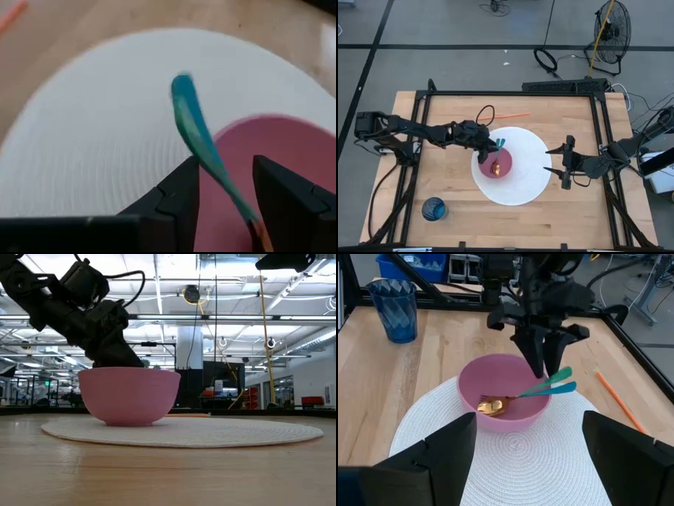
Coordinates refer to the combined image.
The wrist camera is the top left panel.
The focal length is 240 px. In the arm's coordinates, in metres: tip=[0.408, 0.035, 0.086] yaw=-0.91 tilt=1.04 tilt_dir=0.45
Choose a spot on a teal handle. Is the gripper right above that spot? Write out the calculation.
Teal handle: at (194, 135)
Going straight down, the gripper lands at: (178, 216)
Error right in the image: about -0.018 m, ignoring height (the point only appears right of the landing spot because of the viewpoint)
Error up in the image: about 0.005 m
Image right, in the arm's axes = (cos(yaw), sin(yaw)) = (cos(-0.91), sin(-0.91)) = (0.614, -0.790)
Image up, in the arm's axes = (-sin(yaw), cos(yaw)) = (0.790, 0.614)
Move = error right * image right + error up * image up = -0.018 * (0.614, -0.790) + 0.005 * (0.790, 0.614) = (-0.007, 0.017) m
New position = tip + move = (0.408, 0.035) + (-0.007, 0.017) = (0.401, 0.052) m
Distance to move = sqrt((-0.007)^2 + 0.017^2) = 0.018 m
Lined up (within 0.02 m)? 0.018 < 0.02, so yes
